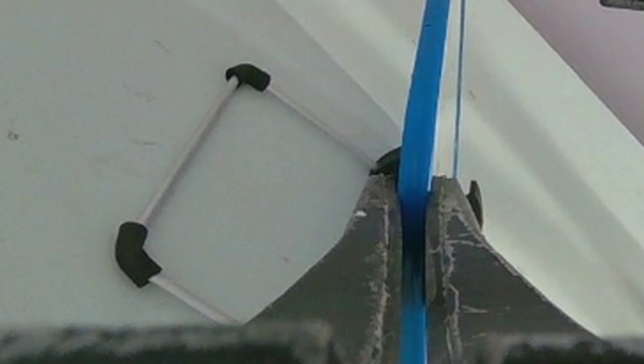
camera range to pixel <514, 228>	51.0 cm
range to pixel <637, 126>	81.7 cm
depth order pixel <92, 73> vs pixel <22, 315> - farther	pixel <92, 73>
